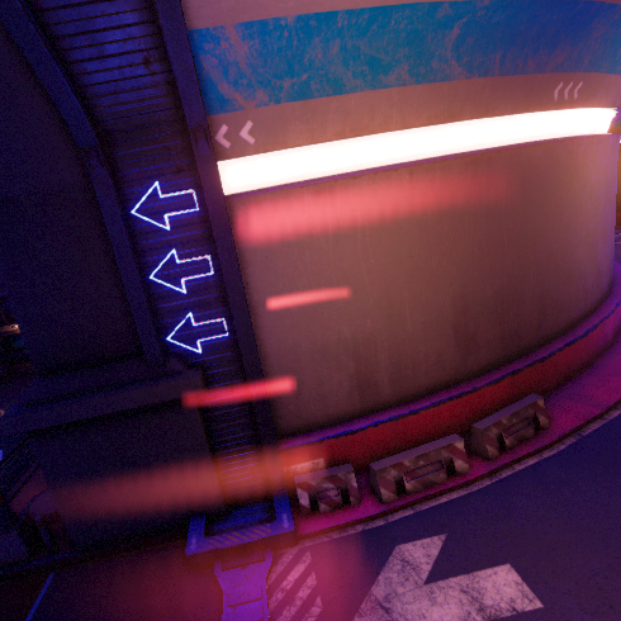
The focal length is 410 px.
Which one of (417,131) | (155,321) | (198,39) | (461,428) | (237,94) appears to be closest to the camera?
(198,39)

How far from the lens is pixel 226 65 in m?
7.94

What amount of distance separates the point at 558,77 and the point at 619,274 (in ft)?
43.8

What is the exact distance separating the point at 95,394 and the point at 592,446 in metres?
12.3

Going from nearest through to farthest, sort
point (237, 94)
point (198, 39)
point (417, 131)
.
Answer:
1. point (198, 39)
2. point (237, 94)
3. point (417, 131)

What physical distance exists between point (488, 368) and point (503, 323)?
1437mm

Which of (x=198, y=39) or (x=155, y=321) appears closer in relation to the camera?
(x=198, y=39)

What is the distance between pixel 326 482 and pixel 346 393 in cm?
246

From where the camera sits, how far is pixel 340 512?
9511 millimetres

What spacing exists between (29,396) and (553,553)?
11.3 m

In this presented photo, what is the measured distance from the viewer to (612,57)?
42.6ft

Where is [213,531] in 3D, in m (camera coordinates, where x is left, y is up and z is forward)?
(2.37, -5.39, 9.33)

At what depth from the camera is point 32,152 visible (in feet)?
25.3

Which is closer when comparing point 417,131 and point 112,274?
point 112,274

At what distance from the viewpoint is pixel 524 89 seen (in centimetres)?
1130

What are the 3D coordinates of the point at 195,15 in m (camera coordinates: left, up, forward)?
(1.94, 4.86, 6.97)

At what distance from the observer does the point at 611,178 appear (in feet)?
56.5

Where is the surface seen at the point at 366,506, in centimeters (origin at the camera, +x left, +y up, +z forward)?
(-133, -475, 960)

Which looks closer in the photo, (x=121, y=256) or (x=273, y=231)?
(x=121, y=256)

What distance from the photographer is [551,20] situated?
1026cm

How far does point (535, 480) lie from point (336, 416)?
16.2 ft

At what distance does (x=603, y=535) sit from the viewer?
8168 mm

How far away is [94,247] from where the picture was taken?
27.9 ft
